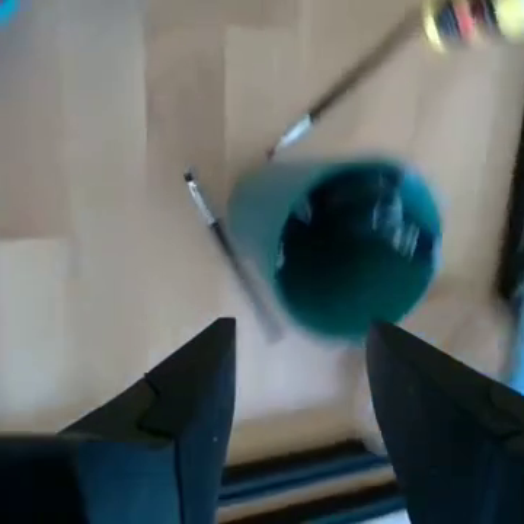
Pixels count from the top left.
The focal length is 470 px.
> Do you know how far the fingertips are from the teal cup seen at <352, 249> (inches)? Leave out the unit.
5.9
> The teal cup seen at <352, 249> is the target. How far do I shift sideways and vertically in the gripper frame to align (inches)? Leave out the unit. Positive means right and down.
1.5, 1.1
